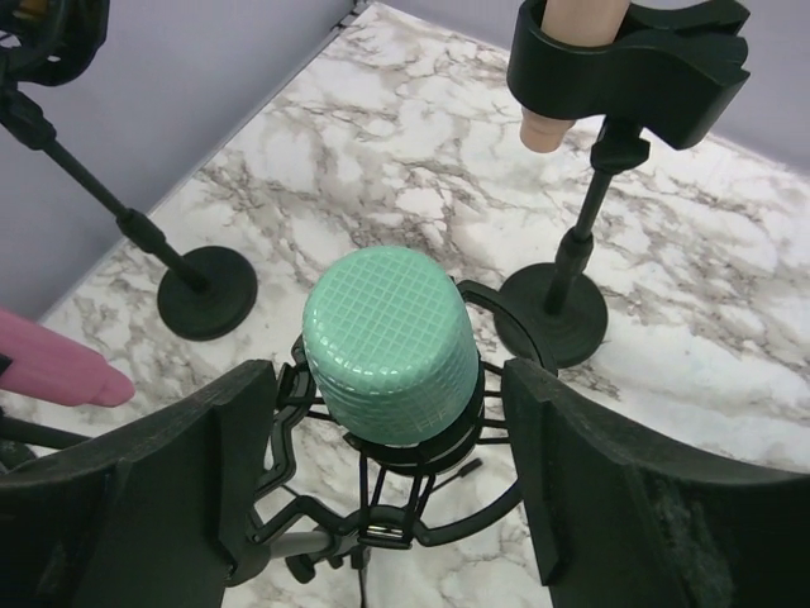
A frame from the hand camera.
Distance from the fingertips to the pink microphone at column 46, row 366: 7.1 inches.
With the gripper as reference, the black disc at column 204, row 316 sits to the left.
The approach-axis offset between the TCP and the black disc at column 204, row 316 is 9.7 inches.
